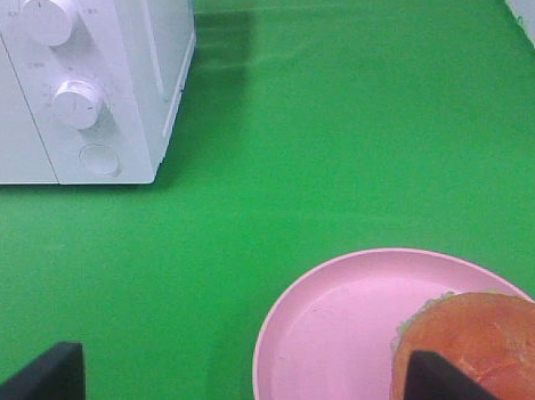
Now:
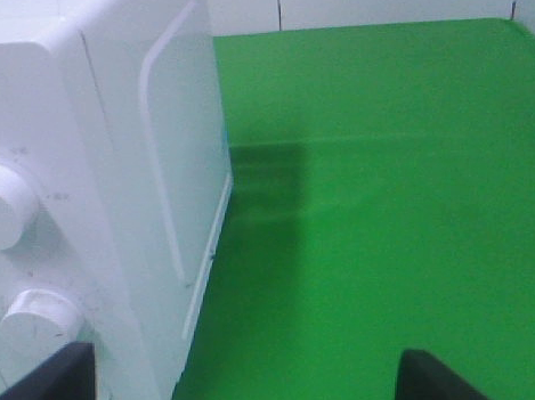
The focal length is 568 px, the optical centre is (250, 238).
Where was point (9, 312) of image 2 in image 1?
[58, 93]
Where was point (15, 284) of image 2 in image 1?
[60, 76]
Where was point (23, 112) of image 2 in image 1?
out of view
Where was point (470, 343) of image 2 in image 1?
[356, 141]
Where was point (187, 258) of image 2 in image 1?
[165, 81]
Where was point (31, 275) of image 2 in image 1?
[70, 69]
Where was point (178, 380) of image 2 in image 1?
[161, 161]
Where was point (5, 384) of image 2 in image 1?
[48, 154]
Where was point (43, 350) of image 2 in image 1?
[80, 119]
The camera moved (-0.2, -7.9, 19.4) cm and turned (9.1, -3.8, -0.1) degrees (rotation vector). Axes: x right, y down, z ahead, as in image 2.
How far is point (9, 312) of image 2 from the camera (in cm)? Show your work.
Same point in image 1: (58, 93)
Lens distortion: small
Without the rotation = (58, 93) rotated by (-9.1, 3.8, 0.1) degrees = (104, 188)
Shift in y = 188 − 312 = -124 px
Pixels from centre = 188 − 238 = -50 px
Depth = (focal length × move down − pixels from centre × move ahead) / shift = (568 × (-7.9) − (-50) × 19.4) / (-124) = (-4487.2 − (-970)) / (-124) = -3517.2 / (-124) = 28.4 cm
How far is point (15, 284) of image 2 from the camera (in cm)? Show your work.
Same point in image 1: (60, 76)
Lens distortion: small
Without the rotation = (60, 76) rotated by (-9.1, 3.8, 0.1) degrees = (106, 172)
Shift in y = 172 − 284 = -112 px
Pixels from centre = 172 − 238 = -66 px
Depth = (focal length × move down − pixels from centre × move ahead) / shift = (568 × (-7.9) − (-66) × 19.4) / (-112) = (-4487.2 − (-1280.4)) / (-112) = -3206.8 / (-112) = 28.6 cm
